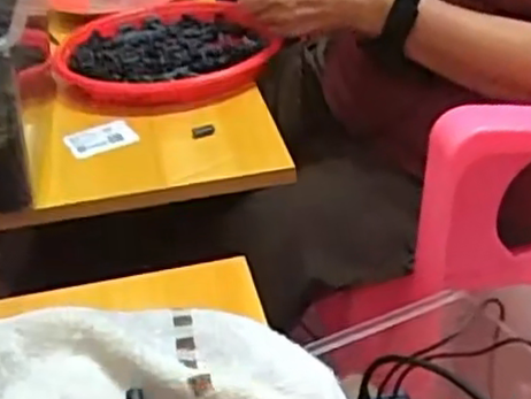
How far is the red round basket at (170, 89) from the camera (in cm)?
82.8
